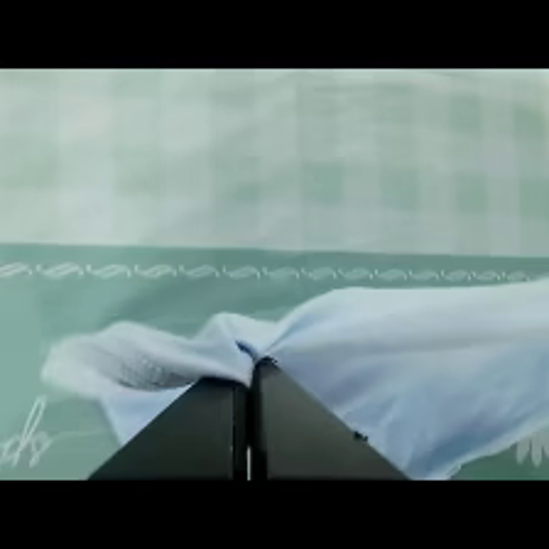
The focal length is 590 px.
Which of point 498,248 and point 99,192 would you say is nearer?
point 99,192

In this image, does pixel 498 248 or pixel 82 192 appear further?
pixel 498 248

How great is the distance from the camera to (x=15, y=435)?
401 mm

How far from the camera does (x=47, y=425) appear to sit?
16.07 inches

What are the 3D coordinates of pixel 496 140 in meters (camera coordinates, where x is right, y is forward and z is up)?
(0.234, 0.572, 0.139)

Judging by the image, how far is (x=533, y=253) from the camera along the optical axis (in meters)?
0.572

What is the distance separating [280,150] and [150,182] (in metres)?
0.114

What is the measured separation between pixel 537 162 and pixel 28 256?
0.485 m

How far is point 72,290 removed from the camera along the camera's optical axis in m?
0.422

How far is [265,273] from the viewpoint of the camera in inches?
18.63

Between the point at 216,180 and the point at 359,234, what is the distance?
0.432 ft

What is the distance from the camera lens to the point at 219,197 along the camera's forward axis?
468 mm

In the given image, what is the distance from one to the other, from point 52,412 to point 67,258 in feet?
0.359

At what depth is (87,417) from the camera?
41.6 cm

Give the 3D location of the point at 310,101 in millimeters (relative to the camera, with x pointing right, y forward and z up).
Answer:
(47, 508, 158)

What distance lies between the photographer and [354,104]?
522 millimetres

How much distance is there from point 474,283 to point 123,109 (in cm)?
34.4

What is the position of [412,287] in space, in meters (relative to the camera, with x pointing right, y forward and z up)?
(0.139, 0.519, -0.003)

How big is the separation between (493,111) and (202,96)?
0.294m

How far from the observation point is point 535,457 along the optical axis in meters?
0.548
